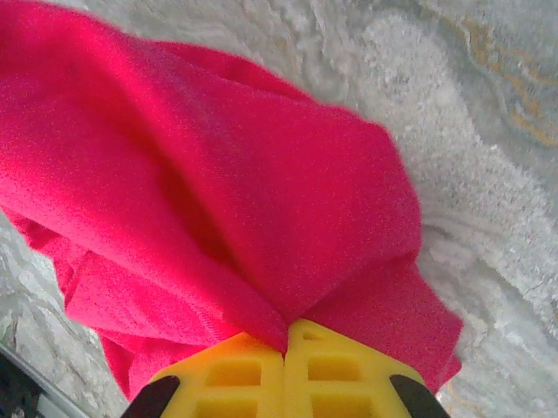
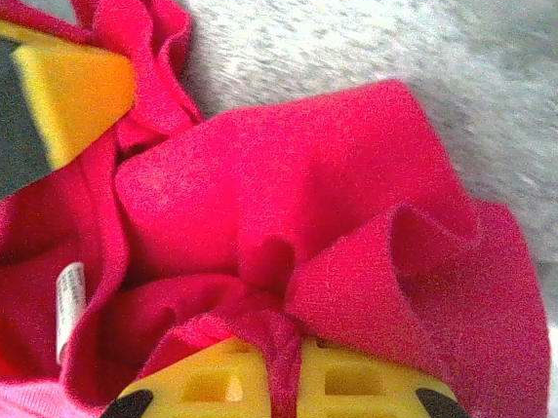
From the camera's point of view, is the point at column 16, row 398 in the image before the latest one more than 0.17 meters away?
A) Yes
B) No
A)
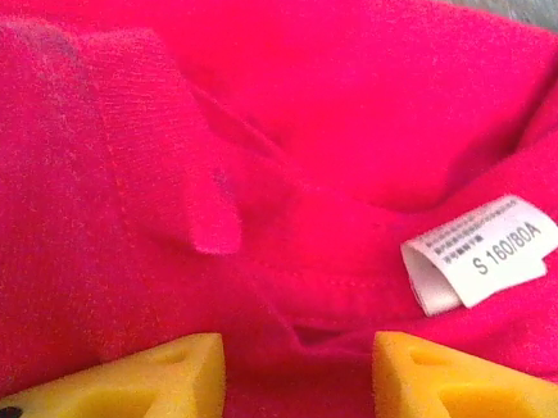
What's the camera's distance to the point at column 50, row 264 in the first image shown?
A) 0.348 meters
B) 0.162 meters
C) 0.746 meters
A)
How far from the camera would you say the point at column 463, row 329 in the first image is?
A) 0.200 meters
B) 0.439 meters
A)
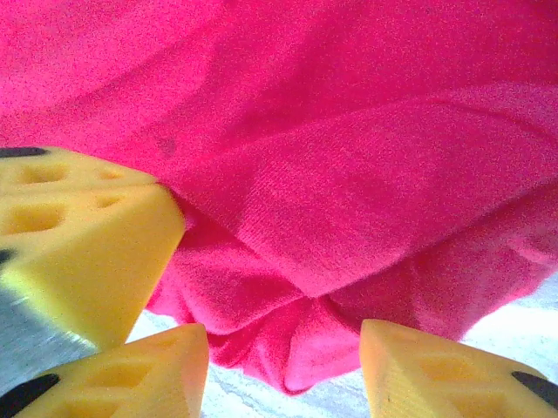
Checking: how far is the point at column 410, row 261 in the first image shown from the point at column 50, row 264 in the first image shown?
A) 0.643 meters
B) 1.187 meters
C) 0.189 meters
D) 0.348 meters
D)
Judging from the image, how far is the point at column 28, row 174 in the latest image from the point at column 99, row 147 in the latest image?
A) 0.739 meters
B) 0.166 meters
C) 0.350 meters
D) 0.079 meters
B)
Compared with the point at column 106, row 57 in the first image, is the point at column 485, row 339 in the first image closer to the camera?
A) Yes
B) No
B)
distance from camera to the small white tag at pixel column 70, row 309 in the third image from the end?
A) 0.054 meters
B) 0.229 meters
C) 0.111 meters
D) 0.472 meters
C)
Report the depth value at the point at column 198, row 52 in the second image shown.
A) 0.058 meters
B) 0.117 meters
B)
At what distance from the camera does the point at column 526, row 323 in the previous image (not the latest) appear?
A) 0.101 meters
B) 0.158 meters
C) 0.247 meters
A)
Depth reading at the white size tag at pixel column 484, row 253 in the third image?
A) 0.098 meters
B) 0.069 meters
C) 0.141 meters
A)
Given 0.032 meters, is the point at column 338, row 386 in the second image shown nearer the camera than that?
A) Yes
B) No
B)
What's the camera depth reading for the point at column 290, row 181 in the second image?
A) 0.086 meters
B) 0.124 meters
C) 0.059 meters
A)
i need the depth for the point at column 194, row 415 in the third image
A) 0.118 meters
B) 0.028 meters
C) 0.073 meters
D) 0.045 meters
C)
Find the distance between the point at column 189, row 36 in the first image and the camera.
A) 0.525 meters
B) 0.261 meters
B)
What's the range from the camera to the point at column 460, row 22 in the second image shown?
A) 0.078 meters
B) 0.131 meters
A)
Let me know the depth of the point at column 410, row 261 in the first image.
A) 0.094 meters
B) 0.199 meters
B)
